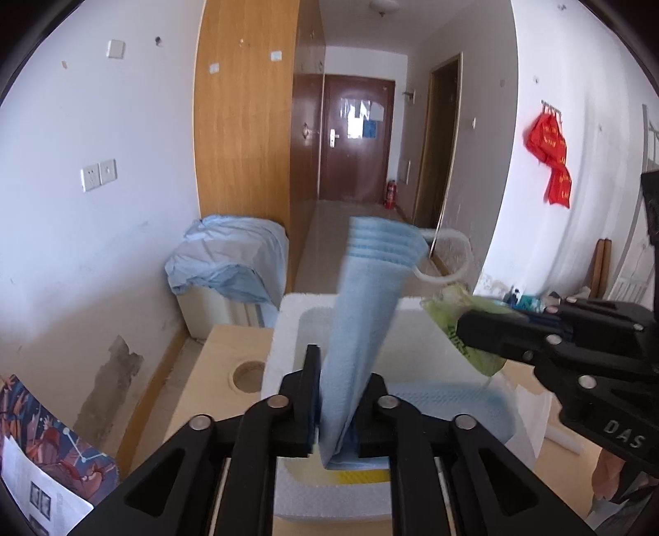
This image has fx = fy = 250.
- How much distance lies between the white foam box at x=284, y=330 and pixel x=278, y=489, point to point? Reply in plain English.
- Looks like 11.9 cm.
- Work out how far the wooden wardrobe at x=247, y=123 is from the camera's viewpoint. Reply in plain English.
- Roughly 111.9 cm from the viewpoint.
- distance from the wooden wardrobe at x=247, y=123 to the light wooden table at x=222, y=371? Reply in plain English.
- 131.4 cm
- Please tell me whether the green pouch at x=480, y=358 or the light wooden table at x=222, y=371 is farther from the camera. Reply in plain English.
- The light wooden table is further away.
